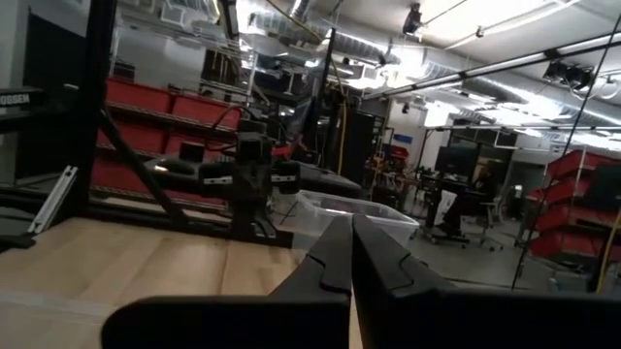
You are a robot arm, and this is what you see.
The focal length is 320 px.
Does the spot at pixel x=601, y=224 sit beyond the 1 m mark from the camera? Reply YES or NO. -> YES.
Looking at this photo, is the spot at pixel x=584, y=236 farther from the camera than the spot at pixel x=491, y=114? Reply YES or NO. -> NO.
I want to know how far the spot at pixel x=526, y=278 is from the camera. -> 3.55 m.
How far apart are the spot at pixel x=491, y=114 and the spot at pixel x=471, y=205 in real space, point to point? -> 1.84 m.
